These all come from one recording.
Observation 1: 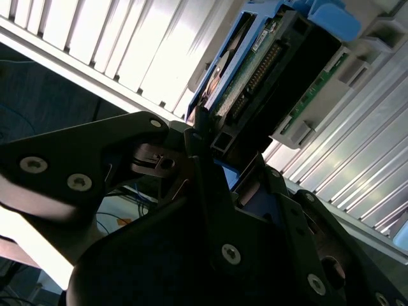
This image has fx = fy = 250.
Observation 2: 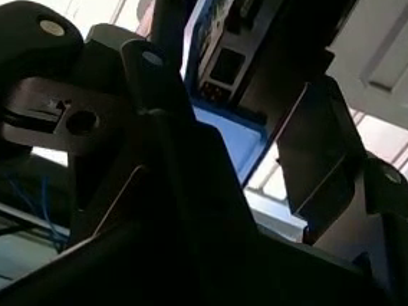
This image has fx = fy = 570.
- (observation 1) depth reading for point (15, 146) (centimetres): 7.1
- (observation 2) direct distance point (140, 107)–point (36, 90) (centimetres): 1.9
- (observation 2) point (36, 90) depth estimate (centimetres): 10.0
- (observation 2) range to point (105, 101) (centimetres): 10.5
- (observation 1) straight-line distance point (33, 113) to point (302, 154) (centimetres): 140.8
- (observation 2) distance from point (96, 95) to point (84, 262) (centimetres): 3.9
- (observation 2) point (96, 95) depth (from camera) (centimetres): 10.5
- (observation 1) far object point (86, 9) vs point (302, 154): point (302, 154)
